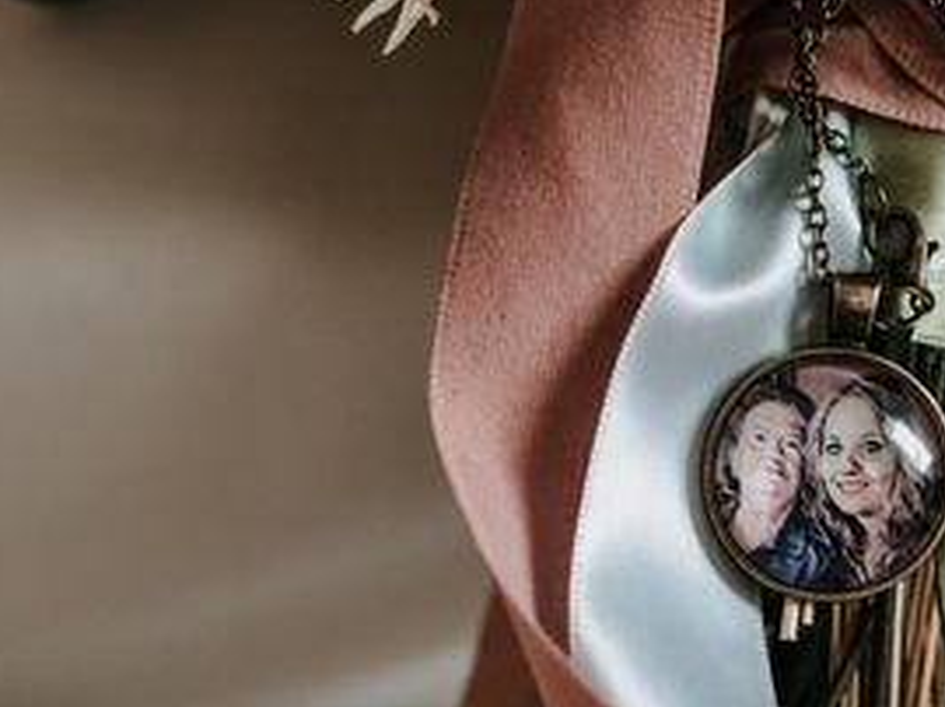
<question>Range to the photograph inside locket? Report lengths in cm. Spell it out.</question>
<answer>Thirty-five centimetres</answer>
<question>I wonder if point x=554, y=495 is further away from the camera than point x=19, y=418. Yes or no?</question>
<answer>No</answer>
<question>Depth-wise, point x=236, y=215 or point x=663, y=526: which comes first?</question>
<answer>Point x=663, y=526</answer>
<question>How long would a straight line from point x=663, y=526 to the photograph inside locket seen at x=831, y=474 be? Report lengths in cm. Spell it out.</question>
<answer>Two centimetres</answer>
